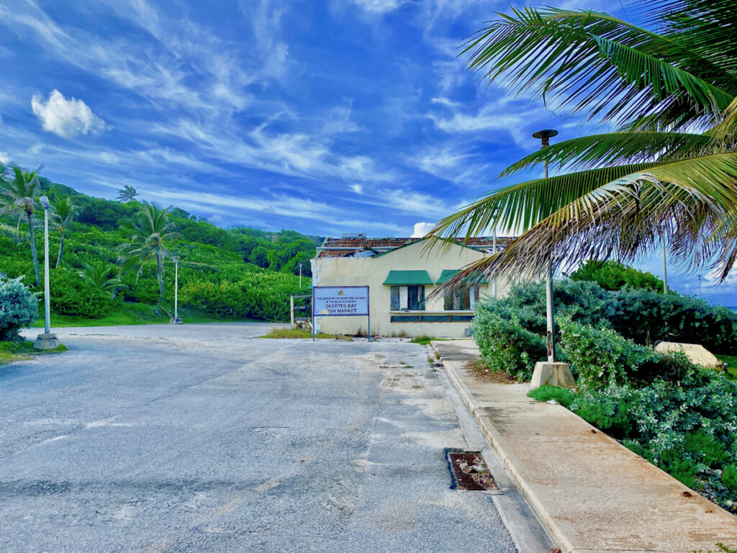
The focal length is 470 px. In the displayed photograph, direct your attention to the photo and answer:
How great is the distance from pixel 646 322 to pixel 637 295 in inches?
35.2

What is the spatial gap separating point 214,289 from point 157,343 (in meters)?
26.6

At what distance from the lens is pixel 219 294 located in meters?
43.6

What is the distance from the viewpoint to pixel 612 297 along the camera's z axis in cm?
1244

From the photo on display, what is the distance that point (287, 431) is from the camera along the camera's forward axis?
19.6 ft

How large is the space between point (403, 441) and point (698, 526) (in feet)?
10.1

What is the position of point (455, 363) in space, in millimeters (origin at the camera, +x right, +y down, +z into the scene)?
(2202, 2202, 11867)

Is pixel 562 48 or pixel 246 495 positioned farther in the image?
pixel 562 48

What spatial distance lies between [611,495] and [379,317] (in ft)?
65.9

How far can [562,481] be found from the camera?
3.93 m

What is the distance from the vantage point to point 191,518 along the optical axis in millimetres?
3529

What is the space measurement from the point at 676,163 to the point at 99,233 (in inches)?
2346

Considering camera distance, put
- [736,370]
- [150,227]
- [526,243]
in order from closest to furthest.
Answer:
1. [526,243]
2. [736,370]
3. [150,227]

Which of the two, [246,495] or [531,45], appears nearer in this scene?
[246,495]

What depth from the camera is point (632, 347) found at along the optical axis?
6645mm

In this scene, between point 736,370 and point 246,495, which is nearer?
point 246,495

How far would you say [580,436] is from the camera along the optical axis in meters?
5.24

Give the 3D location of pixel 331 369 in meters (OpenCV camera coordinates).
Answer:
(-0.92, 2.31, 11.58)

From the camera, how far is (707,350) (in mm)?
12375

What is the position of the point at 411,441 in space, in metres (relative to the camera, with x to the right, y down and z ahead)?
(0.51, 1.97, 5.57)

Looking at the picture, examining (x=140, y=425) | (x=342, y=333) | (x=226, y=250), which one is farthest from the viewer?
(x=226, y=250)

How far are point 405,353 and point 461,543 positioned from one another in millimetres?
12408

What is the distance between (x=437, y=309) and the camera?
23.4 meters
